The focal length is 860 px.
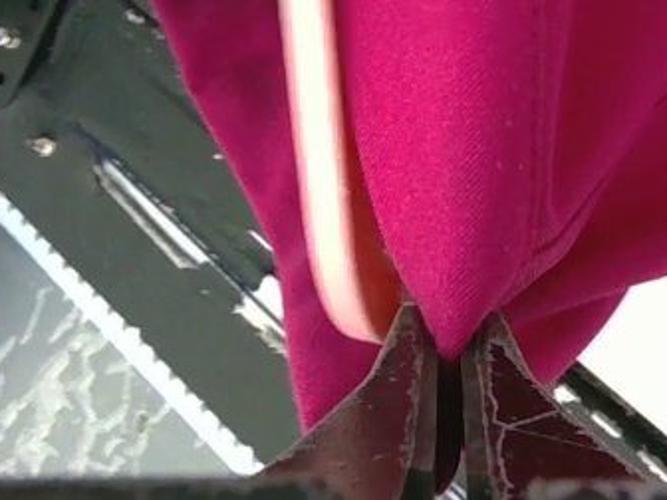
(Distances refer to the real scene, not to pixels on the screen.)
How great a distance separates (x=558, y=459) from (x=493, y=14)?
68 millimetres

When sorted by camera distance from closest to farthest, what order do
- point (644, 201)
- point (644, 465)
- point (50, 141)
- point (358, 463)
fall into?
point (358, 463)
point (644, 201)
point (644, 465)
point (50, 141)

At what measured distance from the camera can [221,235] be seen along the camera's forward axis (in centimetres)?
36.9

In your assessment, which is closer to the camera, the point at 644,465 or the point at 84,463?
the point at 644,465

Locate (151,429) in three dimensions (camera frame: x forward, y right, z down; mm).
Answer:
(397, -78, 79)

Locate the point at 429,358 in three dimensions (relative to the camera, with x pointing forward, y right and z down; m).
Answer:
(0.116, 0.013, 0.015)

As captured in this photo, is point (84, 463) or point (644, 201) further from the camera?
point (84, 463)

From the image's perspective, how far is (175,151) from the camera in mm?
379

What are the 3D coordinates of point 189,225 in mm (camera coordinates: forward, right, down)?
(377, -59, -11)

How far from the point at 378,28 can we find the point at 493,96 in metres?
0.02

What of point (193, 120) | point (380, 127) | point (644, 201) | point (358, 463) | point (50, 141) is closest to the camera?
point (358, 463)

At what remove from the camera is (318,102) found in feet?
0.45

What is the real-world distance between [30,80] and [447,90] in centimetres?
33.9

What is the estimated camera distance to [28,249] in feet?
1.41

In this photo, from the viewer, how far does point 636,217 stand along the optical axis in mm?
233

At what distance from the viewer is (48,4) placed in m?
0.40

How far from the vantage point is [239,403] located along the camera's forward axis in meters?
0.37

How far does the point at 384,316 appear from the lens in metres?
0.14

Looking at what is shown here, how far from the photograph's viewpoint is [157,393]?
0.39 meters

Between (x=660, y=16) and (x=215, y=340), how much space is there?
8.91 inches

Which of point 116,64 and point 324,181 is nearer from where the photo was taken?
point 324,181

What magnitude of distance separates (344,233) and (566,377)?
0.589 ft

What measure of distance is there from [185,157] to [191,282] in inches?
2.09
